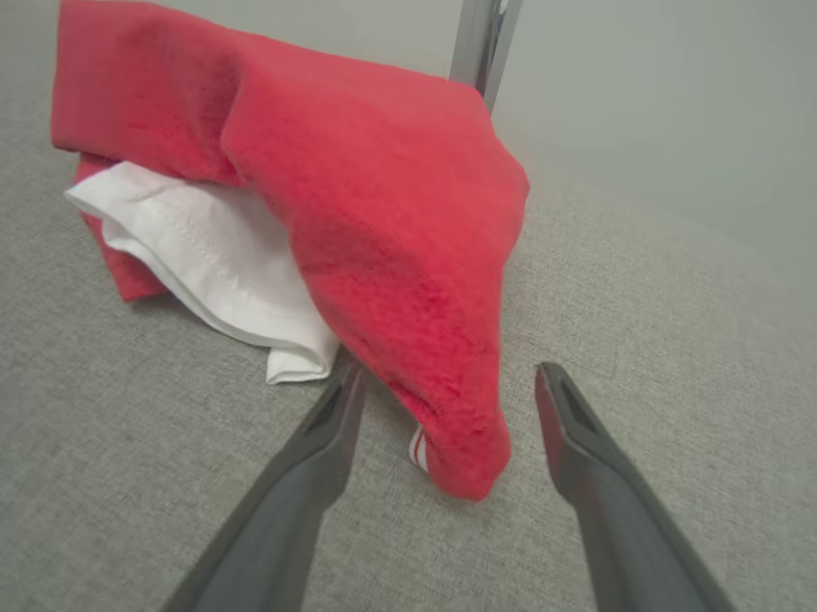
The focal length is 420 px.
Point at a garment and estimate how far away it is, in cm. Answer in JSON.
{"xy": [202, 232], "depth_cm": 12.9}
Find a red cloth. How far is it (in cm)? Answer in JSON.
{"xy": [358, 141], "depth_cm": 10.7}
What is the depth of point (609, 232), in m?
0.245
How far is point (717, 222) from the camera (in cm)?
54.0
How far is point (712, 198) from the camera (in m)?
0.526
